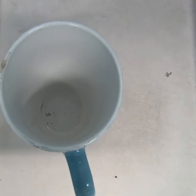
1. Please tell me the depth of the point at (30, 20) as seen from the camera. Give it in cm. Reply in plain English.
From where the picture was taken, the point at (30, 20) is about 23 centimeters away.
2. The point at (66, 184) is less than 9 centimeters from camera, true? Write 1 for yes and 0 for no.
0
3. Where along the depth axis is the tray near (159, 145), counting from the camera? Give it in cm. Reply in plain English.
The camera sees the tray near (159, 145) at a depth of 22 centimeters.
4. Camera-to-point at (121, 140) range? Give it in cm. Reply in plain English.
Measured from the camera, the point at (121, 140) is 21 centimeters away.
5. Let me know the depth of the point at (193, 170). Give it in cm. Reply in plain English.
The camera is separated from the point at (193, 170) by 22 centimeters.
